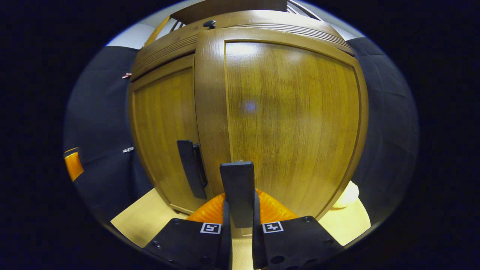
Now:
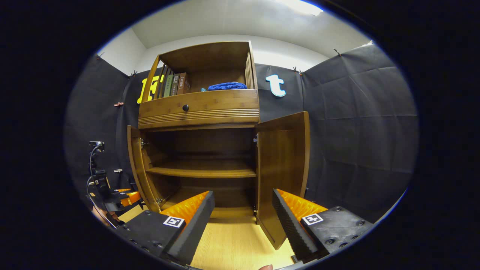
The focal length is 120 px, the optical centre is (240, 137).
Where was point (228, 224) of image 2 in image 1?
hidden
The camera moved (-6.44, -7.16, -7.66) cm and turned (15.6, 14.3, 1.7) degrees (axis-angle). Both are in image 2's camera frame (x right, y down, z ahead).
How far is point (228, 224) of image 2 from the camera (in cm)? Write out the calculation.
In image 1: hidden, so can't triangulate
Estimated depth ≈ 53.9 cm
